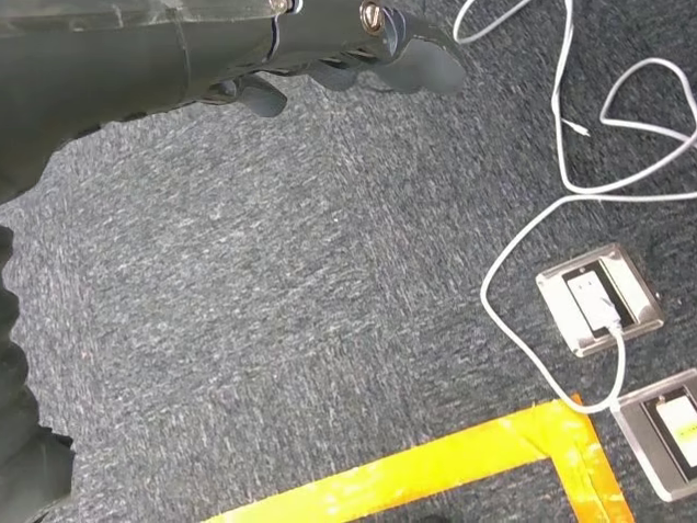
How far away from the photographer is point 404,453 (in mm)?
675

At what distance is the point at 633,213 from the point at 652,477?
1.128 ft

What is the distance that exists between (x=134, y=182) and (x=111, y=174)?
0.066m

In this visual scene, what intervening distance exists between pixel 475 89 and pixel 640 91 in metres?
0.242

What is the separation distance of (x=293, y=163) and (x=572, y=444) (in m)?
0.611

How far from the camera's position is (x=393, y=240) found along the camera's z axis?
2.463 ft

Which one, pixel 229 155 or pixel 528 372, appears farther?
pixel 229 155

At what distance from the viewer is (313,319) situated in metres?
0.762

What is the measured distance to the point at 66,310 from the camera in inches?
36.25

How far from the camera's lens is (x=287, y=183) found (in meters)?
0.834

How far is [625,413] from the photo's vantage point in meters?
0.601

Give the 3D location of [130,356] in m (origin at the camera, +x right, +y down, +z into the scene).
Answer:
(-0.393, 0.172, 0.854)

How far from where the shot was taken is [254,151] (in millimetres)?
871

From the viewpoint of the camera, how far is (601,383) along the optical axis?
0.620 metres

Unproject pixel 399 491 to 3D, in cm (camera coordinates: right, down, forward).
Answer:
(7.2, 32.4, 66.6)

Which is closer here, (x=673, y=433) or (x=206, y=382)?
(x=673, y=433)

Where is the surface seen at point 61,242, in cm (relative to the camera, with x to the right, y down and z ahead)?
(-58.5, -3.8, 96.0)

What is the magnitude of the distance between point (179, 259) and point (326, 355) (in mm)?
338

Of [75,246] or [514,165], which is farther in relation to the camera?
[75,246]

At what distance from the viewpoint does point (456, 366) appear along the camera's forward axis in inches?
26.74

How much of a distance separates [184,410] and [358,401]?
1.011ft
